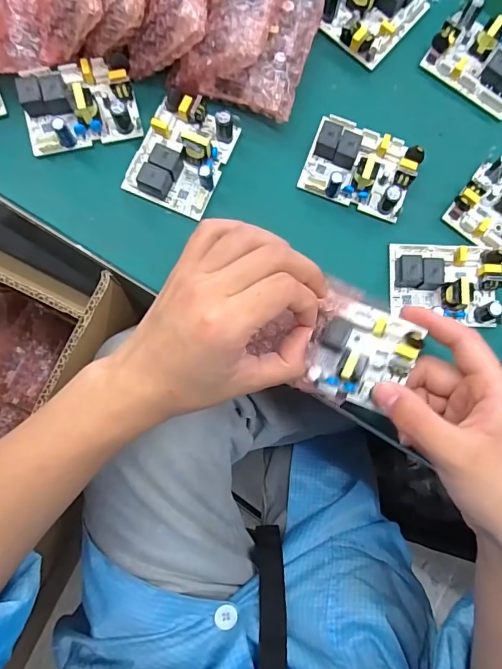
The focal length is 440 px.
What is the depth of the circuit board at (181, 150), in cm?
32.5
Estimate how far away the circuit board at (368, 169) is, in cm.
33.3
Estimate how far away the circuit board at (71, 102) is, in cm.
32.1
